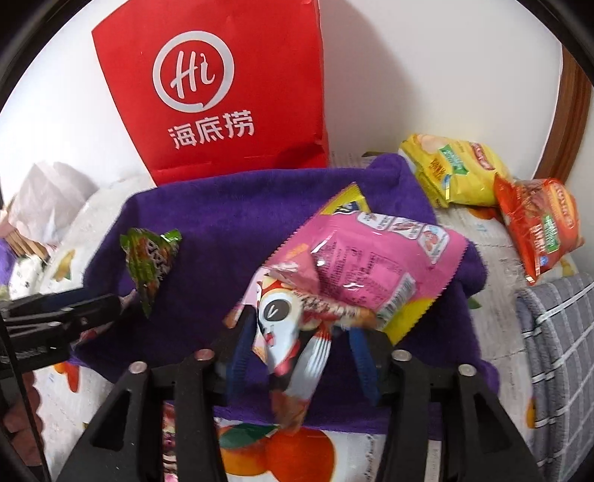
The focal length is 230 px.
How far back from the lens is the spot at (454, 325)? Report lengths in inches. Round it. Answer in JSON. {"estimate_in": 4}
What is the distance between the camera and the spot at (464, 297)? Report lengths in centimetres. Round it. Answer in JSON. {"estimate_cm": 12}
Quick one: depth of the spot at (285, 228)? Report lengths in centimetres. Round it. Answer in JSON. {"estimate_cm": 21}
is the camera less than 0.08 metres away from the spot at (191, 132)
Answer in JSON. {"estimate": false}
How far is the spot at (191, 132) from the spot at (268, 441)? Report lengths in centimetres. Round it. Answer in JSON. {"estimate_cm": 27}
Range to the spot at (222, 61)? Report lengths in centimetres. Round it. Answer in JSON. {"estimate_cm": 14}
